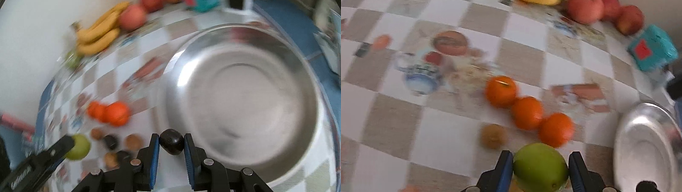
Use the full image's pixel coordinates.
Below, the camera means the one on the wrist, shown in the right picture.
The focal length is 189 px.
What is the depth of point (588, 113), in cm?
25.9
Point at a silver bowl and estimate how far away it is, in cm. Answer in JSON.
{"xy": [648, 154], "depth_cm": 28.2}
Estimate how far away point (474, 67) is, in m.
0.219
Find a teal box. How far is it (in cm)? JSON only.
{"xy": [651, 51], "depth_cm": 33.1}
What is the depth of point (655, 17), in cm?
43.5
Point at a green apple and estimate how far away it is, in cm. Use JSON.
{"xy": [540, 173], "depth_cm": 10.7}
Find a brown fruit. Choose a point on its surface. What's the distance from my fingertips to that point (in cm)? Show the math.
Where the fingertips would meet: pixel (538, 155), depth ≈ 13.1 cm
Brown fruit: pixel (492, 135), depth ≈ 17.5 cm
Forward = object depth − fingertip depth = 17.5 − 13.1 = 4.4 cm
Right of the fingertips ≈ -4.4 cm
Down from the fingertips ≈ -0.6 cm
Total distance = √(forward² + right² + down²) = √(4.4² + (-4.4)² + (-0.6)²) = 6.3 cm
